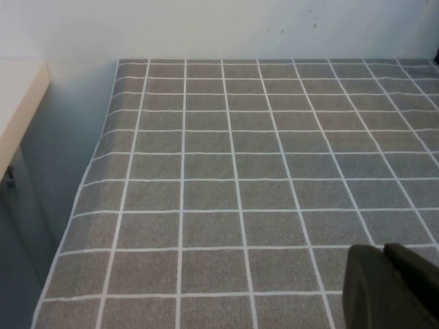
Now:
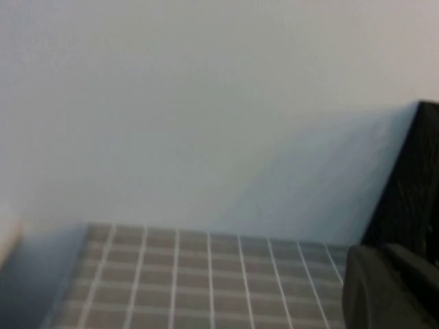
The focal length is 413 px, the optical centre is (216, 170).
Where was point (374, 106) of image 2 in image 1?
out of view
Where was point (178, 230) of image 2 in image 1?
[221, 60]
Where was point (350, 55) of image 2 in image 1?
out of view
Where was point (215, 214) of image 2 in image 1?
[263, 35]
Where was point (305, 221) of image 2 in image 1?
[372, 33]
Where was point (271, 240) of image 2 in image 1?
[331, 61]
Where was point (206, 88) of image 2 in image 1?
out of view
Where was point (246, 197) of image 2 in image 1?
[300, 6]
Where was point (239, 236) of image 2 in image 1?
[294, 60]
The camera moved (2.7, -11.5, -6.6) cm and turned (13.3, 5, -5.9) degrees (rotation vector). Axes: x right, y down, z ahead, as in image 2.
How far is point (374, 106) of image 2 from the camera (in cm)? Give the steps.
Match in image 1: out of view, so can't triangulate
Estimated depth ≈ 60.1 cm
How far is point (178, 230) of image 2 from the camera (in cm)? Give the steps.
Match in image 1: (221, 60)
Lens distortion: small
Without the rotation = (221, 60) rotated by (-13.3, -5, 5.9) degrees = (191, 157)
Disparity in y = 157 - 230 = -73 px
Pixels from centre = 157 - 170 = -13 px
Depth = (focal length × move down - pixels from centre × move ahead) / disparity = (413 × (-11.5) - (-13) × (-6.6)) / (-73) = (-4749.5 - 85.8) / (-73) = -4835.3 / (-73) = 66.2 cm
